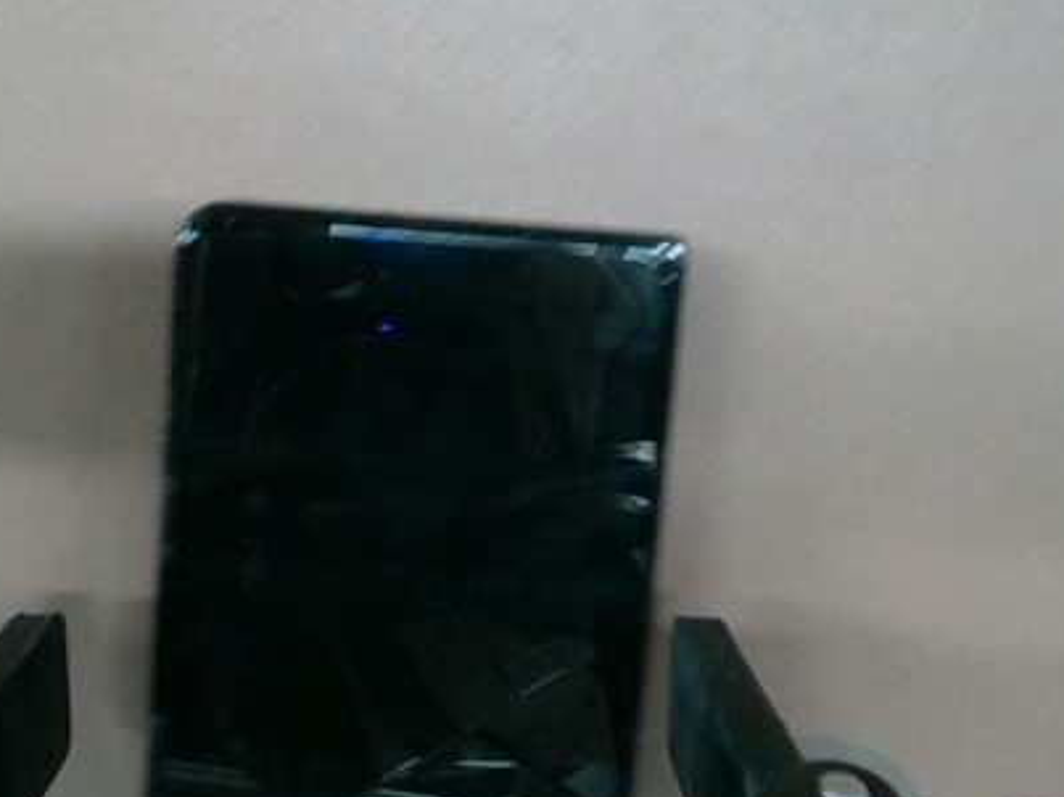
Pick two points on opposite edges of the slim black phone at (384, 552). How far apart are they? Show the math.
True size ≈ 7.0 cm
Edges: (164, 537), (654, 572)
Size in the image = √((654 - 164)² + (572 - 537)²) = 491 px
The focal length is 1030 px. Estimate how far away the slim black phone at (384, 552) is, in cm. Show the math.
Depth = focal length × true size / size in the image = 1030 × 7.0 / 491 = 14.7 cm
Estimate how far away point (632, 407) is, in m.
0.142
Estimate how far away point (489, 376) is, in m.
0.142
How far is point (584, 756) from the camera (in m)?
0.147
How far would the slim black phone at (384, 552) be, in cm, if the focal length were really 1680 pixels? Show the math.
Depth = focal length × true size / size in the image = 1680 × 7.0 / 491 = 24.0 cm
